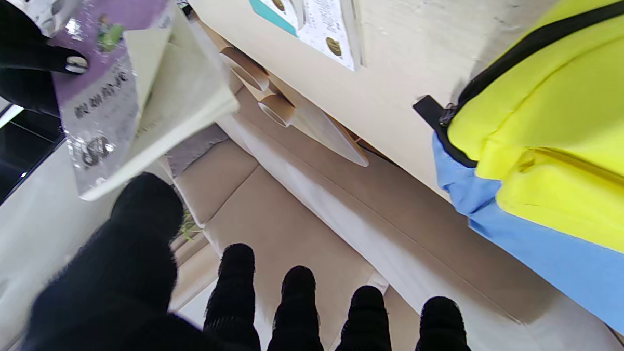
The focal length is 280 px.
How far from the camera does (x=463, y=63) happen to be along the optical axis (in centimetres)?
23.0

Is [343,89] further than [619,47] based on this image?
Yes

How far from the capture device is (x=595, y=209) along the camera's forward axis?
0.508 ft

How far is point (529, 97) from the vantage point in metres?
0.131

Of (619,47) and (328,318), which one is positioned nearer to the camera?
(619,47)

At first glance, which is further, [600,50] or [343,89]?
[343,89]

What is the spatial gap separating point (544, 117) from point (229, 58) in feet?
2.804

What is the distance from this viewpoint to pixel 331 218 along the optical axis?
23.43 inches

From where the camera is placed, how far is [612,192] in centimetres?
14.1

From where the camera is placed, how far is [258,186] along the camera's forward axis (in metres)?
0.688

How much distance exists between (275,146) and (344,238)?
0.936 ft

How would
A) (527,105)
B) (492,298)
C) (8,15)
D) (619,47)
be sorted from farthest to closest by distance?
(492,298), (8,15), (527,105), (619,47)

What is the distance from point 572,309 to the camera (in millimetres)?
415

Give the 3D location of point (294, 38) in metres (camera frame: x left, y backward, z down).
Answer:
(0.026, -0.422, -0.201)

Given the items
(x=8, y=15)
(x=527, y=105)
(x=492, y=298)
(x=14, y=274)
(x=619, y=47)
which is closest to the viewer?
(x=619, y=47)

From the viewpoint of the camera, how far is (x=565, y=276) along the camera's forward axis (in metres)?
0.234

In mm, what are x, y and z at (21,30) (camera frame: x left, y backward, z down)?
(262, -247, -131)

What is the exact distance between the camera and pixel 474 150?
0.200 metres

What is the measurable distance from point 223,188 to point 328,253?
31.6 cm

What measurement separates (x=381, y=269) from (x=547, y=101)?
431 millimetres

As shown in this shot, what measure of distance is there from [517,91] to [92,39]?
0.342m

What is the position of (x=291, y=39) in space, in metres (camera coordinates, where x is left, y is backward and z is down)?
(0.032, -0.438, -0.206)

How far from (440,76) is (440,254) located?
1.084 ft
